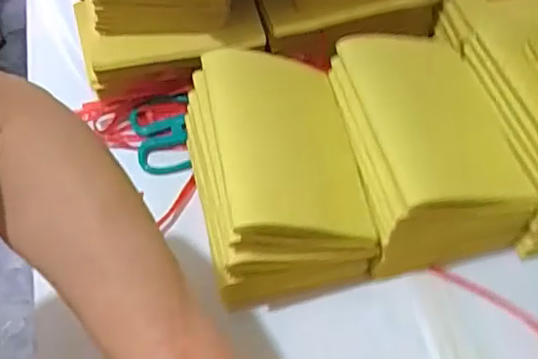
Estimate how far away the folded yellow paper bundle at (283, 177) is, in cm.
47.1
